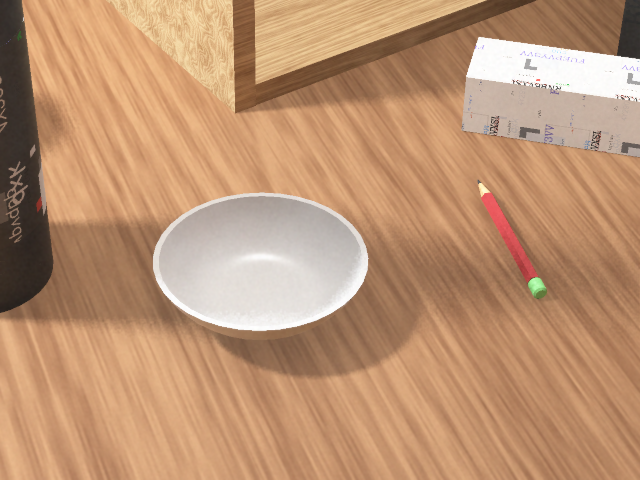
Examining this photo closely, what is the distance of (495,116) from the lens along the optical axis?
906 millimetres

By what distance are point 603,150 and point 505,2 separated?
0.533 ft

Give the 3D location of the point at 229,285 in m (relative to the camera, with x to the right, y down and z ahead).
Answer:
(-0.047, 0.023, 0.801)

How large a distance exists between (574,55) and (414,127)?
10.2 centimetres

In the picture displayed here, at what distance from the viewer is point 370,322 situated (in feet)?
2.580

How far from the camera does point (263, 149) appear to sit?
90.1 centimetres

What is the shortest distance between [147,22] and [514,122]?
24.7 centimetres

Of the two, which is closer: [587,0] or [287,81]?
[287,81]

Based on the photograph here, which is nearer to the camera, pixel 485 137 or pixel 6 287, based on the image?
pixel 6 287

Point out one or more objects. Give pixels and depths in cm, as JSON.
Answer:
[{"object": "pencil", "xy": [512, 243], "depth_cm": 82.6}]

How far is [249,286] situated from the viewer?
0.800m

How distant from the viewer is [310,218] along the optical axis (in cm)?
81.6

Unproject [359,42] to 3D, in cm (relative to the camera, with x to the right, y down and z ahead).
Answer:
(2.5, -12.3, 96.5)

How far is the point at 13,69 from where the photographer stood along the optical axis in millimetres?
717

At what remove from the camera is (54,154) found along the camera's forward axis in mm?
894

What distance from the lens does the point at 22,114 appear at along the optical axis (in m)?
0.736

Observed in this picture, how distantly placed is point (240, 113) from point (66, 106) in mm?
105

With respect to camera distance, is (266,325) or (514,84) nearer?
(266,325)
